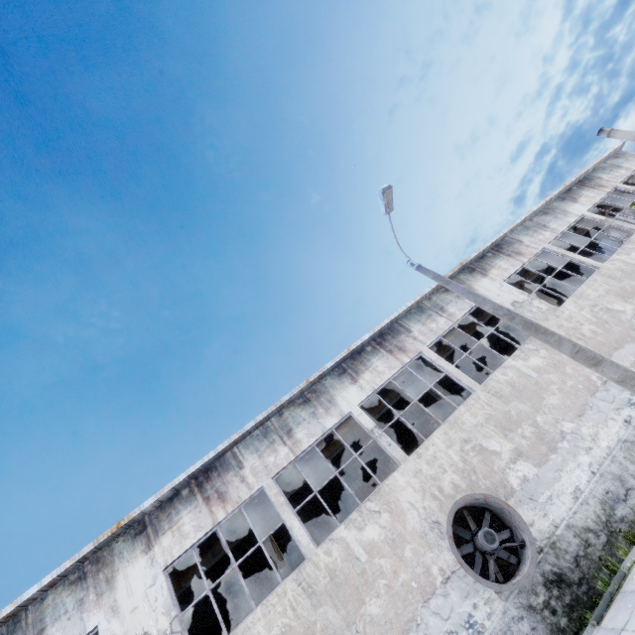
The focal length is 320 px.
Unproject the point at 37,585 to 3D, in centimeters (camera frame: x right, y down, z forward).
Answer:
(-856, 820, 970)

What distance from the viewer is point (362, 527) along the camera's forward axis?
9812mm

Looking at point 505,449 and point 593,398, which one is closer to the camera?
point 505,449

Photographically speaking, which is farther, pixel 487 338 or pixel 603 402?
pixel 487 338

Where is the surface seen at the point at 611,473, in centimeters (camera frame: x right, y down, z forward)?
(906, 481, 977)

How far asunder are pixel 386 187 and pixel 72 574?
15.9m

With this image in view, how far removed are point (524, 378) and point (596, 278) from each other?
7253 mm

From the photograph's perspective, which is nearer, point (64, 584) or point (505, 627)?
point (505, 627)

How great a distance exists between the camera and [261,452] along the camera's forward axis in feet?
38.8

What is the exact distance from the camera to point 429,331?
14383 millimetres

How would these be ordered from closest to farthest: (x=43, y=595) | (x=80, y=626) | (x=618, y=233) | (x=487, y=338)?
(x=80, y=626) → (x=43, y=595) → (x=487, y=338) → (x=618, y=233)

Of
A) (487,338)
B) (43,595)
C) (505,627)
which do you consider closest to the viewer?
(505,627)

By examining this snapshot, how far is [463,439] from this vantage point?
11094mm

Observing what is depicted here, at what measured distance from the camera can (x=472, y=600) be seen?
27.5ft

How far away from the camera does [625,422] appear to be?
10.7 meters

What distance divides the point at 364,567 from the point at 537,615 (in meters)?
4.35

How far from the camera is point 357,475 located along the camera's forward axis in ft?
83.7

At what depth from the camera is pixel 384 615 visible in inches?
332

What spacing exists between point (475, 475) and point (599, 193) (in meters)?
19.7

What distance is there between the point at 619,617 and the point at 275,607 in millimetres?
8151

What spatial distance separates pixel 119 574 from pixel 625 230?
27119 millimetres

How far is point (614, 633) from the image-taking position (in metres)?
6.63

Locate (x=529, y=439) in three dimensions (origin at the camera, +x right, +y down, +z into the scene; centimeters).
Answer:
(719, 413, 1078)
